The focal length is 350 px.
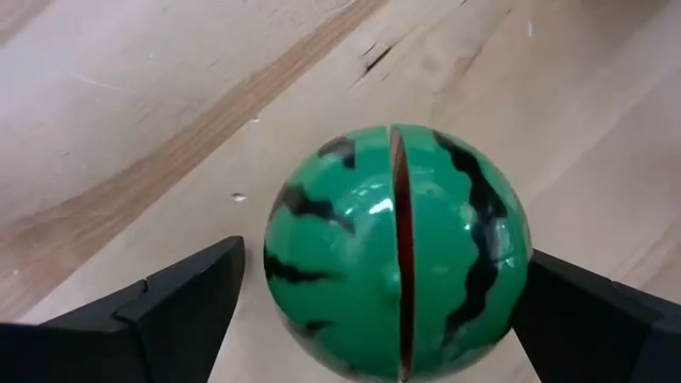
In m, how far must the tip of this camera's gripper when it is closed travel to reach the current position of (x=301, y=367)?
0.05

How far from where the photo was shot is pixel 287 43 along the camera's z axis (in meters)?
0.11

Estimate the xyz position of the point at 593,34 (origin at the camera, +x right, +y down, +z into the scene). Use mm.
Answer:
(93, -59, 126)

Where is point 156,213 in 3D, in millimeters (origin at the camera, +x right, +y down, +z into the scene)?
(-58, 6, 107)

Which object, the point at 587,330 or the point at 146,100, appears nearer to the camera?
the point at 587,330

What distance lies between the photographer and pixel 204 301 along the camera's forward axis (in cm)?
8.0

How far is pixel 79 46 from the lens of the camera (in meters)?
0.10

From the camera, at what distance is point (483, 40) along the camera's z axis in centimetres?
11.9

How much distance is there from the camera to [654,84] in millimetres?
133

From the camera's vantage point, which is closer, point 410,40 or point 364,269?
point 364,269

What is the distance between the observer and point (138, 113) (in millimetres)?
103

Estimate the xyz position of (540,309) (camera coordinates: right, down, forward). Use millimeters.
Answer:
(49, 28, 84)

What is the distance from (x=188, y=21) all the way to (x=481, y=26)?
96mm

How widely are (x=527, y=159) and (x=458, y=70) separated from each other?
0.04 m

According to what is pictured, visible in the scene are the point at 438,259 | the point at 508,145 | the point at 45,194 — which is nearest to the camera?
the point at 438,259

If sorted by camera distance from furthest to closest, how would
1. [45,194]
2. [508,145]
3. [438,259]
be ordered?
[508,145], [45,194], [438,259]

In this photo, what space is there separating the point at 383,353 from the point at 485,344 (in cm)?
2.4

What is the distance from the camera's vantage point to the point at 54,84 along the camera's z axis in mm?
98

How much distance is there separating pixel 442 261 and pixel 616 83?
118 mm

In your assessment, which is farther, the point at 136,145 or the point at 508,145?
the point at 508,145

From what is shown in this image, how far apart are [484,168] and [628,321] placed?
0.04 m

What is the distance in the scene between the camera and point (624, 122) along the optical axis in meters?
0.13

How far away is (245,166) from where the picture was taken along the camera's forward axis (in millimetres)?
110

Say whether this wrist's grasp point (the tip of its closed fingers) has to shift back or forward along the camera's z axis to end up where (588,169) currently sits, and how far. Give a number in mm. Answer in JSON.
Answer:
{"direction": "forward", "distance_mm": 22}

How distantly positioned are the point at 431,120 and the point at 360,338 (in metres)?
0.08

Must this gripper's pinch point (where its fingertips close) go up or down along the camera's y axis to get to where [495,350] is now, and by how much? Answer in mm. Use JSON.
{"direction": "down", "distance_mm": 41}

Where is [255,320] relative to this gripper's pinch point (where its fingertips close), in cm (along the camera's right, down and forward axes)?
(-3.9, 2.3, 0.6)
